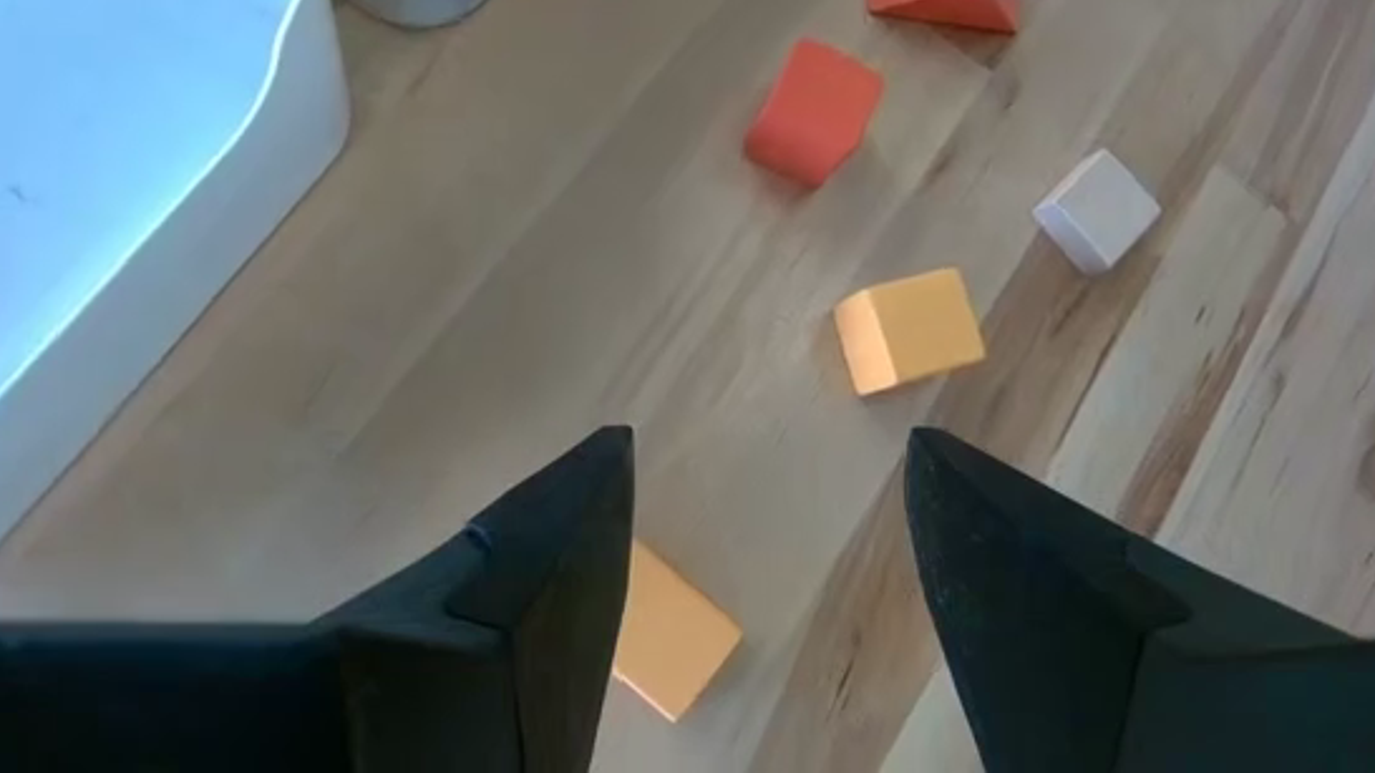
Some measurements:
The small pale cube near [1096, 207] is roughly 35 millimetres across.
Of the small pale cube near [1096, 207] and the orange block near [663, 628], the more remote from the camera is the small pale cube.
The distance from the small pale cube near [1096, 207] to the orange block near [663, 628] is 196 millimetres.
